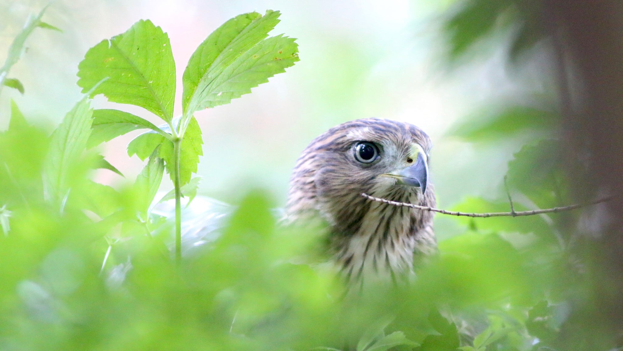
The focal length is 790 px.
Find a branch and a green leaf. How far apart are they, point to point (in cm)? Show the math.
Branch: pixel (485, 215), depth: about 47.7 cm
Green leaf: pixel (235, 60), depth: about 40.7 cm
Offset across the image: about 16.7 cm
Depth offset = 47.7 - 40.7 = 7.0 cm
Distance = sqrt(offset across the image^2 + depth offset^2) = sqrt(16.7^2 + 7.0^2) = 18.1 cm
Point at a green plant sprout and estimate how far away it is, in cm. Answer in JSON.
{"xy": [156, 86], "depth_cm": 40.4}
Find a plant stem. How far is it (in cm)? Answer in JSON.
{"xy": [177, 198], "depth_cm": 38.6}
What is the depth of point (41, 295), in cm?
25.7
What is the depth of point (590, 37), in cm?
39.4
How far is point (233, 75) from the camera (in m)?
0.42
